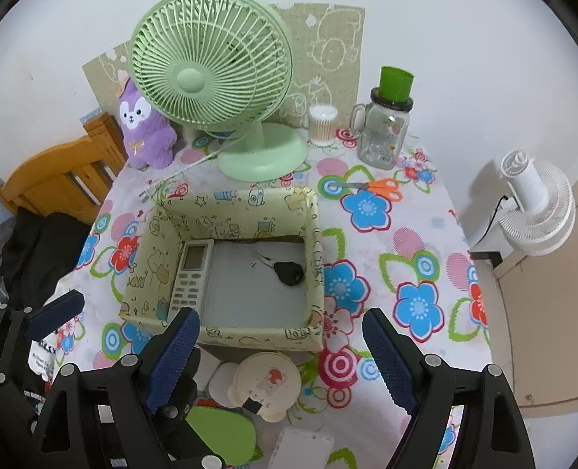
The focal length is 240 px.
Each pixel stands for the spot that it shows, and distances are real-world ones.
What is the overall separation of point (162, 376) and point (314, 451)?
0.21 metres

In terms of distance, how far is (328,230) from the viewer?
35.0 centimetres

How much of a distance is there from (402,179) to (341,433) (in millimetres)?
416

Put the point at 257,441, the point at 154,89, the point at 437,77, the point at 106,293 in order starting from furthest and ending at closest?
the point at 437,77 > the point at 106,293 > the point at 154,89 > the point at 257,441

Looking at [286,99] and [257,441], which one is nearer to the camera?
[257,441]

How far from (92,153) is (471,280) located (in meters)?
0.88

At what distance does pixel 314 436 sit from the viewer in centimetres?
17.8

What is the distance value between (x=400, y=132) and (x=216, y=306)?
38.7cm

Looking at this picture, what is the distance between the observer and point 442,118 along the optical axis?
446mm

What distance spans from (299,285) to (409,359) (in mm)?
228

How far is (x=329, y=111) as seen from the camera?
0.41 meters

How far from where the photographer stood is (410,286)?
0.29 m

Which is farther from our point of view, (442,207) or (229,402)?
(442,207)

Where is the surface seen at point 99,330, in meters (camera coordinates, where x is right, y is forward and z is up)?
(-0.298, 0.266, -0.148)

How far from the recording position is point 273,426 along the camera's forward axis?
0.682ft

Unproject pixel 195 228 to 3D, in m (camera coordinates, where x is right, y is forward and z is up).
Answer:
(-0.123, 0.301, 0.009)

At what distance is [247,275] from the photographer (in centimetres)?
30.8

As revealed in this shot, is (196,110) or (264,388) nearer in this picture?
(264,388)

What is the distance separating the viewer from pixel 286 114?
481 mm

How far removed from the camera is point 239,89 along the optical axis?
0.23m

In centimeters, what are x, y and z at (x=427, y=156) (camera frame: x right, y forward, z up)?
(30.5, 44.5, 17.4)

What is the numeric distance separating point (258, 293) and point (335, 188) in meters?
0.22

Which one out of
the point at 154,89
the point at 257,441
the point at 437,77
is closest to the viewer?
the point at 257,441
